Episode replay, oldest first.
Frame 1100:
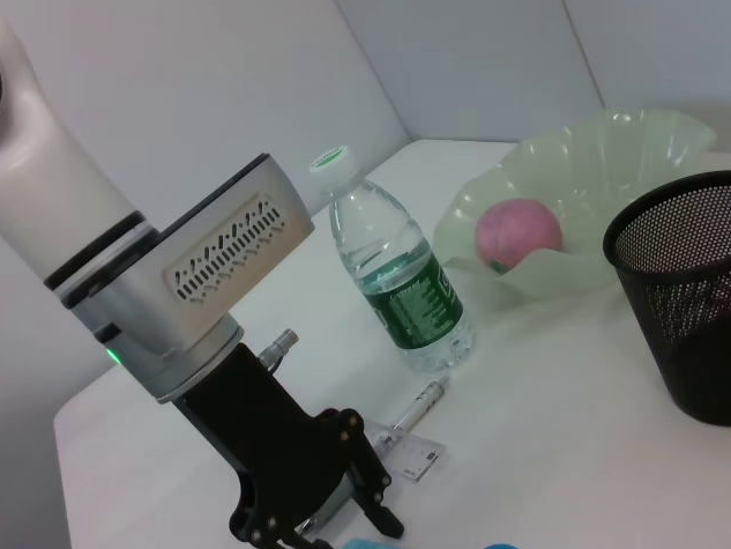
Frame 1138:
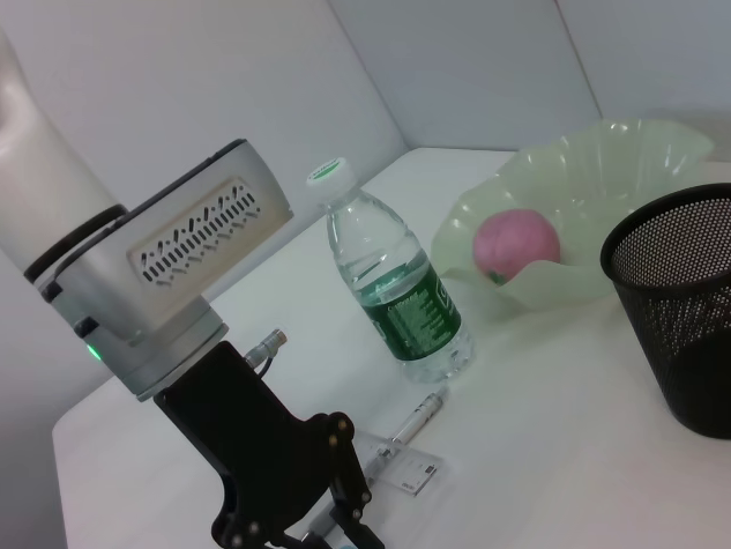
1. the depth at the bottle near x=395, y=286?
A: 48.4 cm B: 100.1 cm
A
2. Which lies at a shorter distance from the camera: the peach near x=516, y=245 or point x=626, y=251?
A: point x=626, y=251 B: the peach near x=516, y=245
A
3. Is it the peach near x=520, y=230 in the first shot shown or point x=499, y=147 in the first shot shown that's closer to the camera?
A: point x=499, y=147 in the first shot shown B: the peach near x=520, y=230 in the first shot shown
B
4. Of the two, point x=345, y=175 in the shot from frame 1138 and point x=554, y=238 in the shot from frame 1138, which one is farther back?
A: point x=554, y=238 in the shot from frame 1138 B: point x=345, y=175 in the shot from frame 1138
A
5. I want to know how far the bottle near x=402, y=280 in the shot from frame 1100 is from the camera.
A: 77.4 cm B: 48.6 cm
B
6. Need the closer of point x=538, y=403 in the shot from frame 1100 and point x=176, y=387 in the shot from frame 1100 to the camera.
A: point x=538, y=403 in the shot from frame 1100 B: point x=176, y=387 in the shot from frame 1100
B
